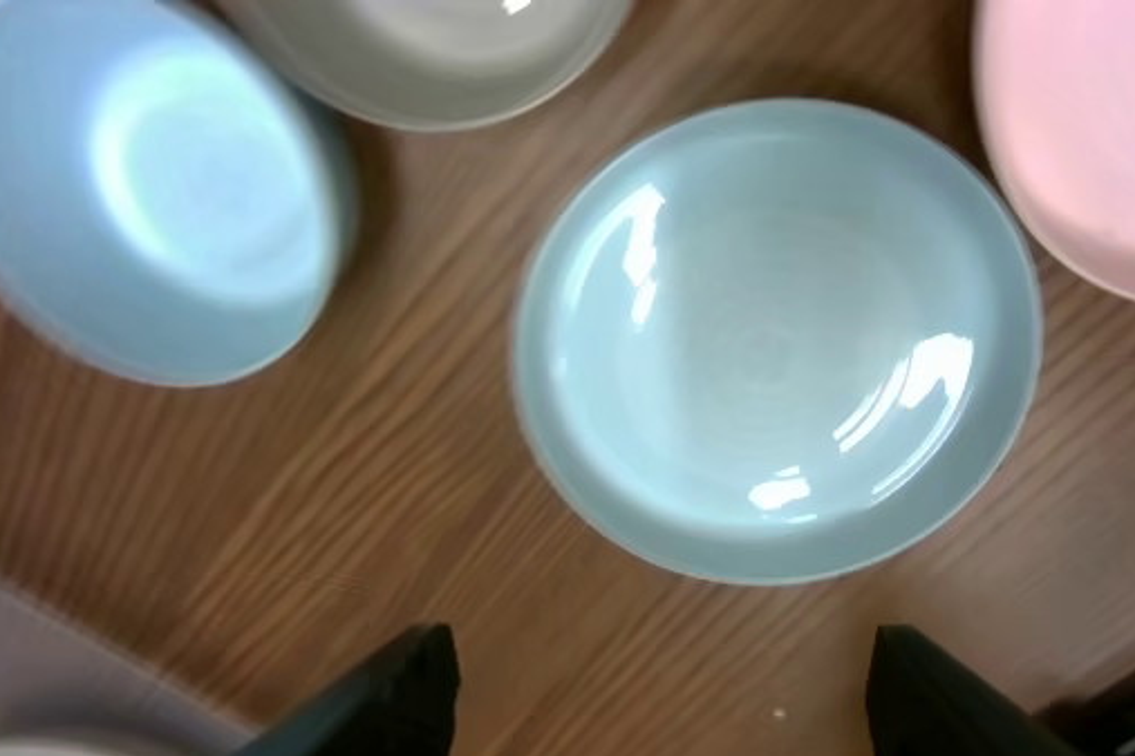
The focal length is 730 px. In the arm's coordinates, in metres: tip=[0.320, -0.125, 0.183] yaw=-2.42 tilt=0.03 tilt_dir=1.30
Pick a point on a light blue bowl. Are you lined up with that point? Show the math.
Light blue bowl: pixel (777, 350)
Going straight down, the gripper lands at: (665, 273)
Offset right in the picture ≈ 0.043 m
Offset up in the picture ≈ -0.028 m
Picture right, in the arm's axes = (cos(yaw), sin(yaw)) = (cos(-2.42), sin(-2.42)) = (-0.751, -0.661)
Picture up, in the arm's axes = (-sin(yaw), cos(yaw)) = (0.661, -0.751)
Move = offset right * picture right + offset up * picture up = 0.043 * (-0.751, -0.661) + (-0.028) * (0.661, -0.751) = (-0.051, -0.007) m
New position = tip + move = (0.320, -0.125) + (-0.051, -0.007) = (0.269, -0.132) m
Length of the move = sqrt((-0.051)^2 + (-0.007)^2) = 0.051 m
Lined up (within 0.02 m)? 0.051 >= 0.02, so no
